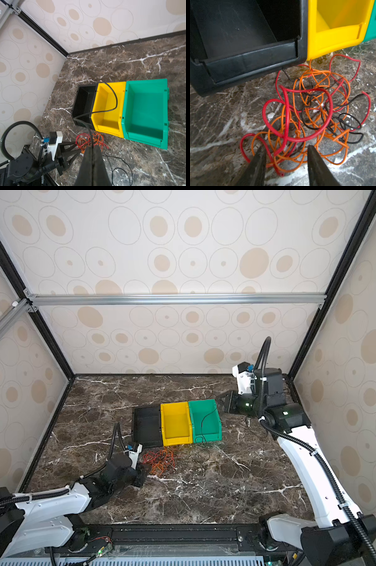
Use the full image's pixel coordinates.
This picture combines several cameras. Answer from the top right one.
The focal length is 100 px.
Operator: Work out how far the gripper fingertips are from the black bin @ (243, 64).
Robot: The gap is 8.7cm.
